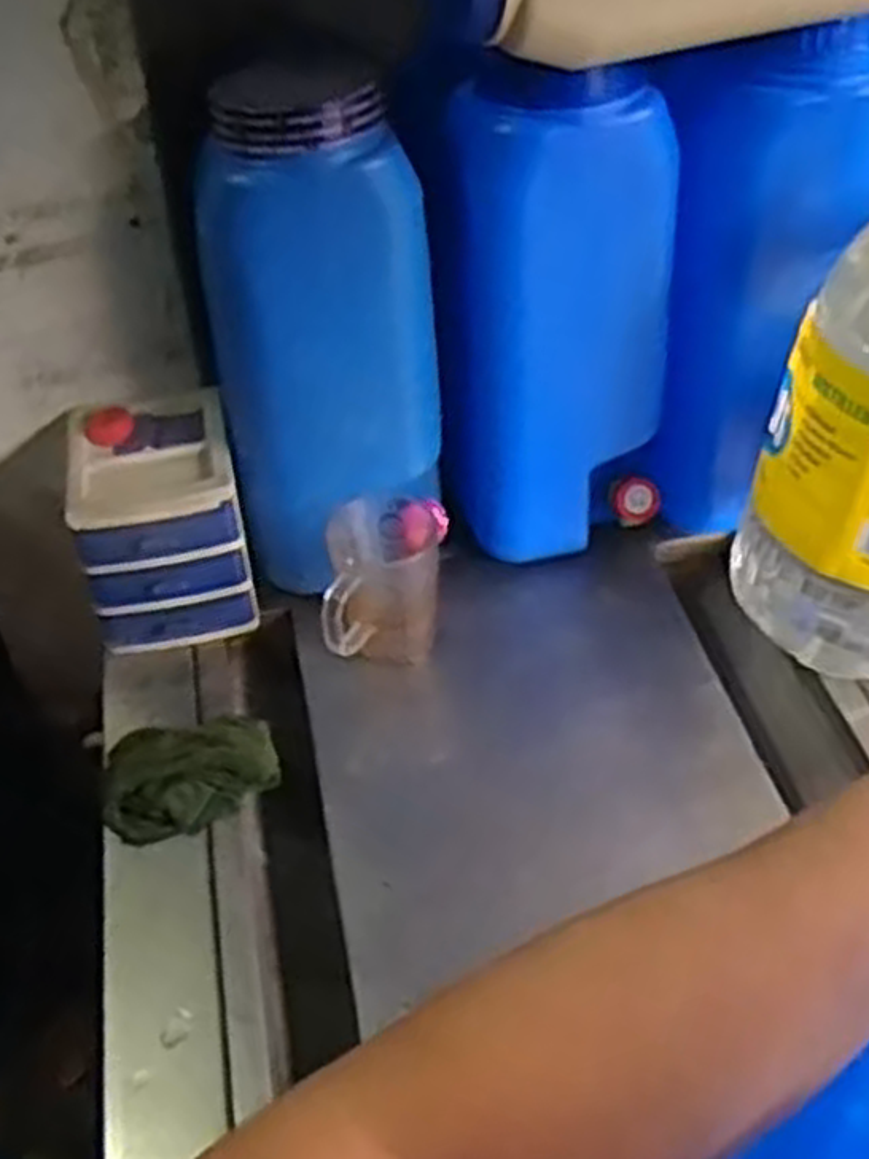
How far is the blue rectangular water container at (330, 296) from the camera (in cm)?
93.1
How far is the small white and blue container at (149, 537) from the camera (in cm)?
102.3
